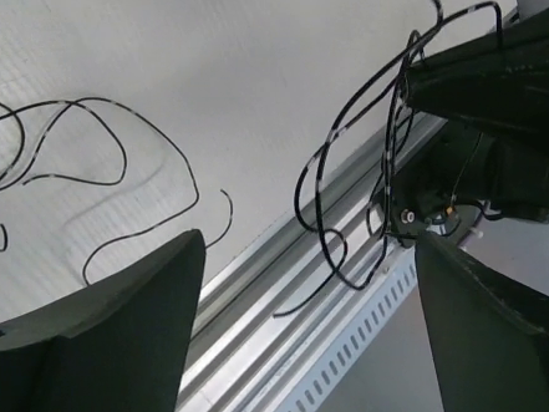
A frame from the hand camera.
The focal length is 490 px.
Estimate the true distance between pixel (19, 90) and pixel (418, 76). In centimetres, please. Return JSON.
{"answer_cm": 21.2}
Which of pixel (431, 212) and pixel (51, 325) is the camera farther from? Return JSON.
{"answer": "pixel (431, 212)"}
What's the as-the-crow-flies distance from pixel (51, 325) to pixel (143, 16) (centimetres)? Return JSON.
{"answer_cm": 26.1}
Does the gap between the lens and pixel (143, 16) exceed 60 cm? Return JSON.
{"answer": false}
Please report the distance between the lens and pixel (418, 76). In centimetres, please. Return JSON.
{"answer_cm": 17.0}
I'm trying to figure out how much farther back pixel (392, 130) is than pixel (19, 90). Any idea (centimetres)? Return JSON.
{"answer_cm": 18.4}
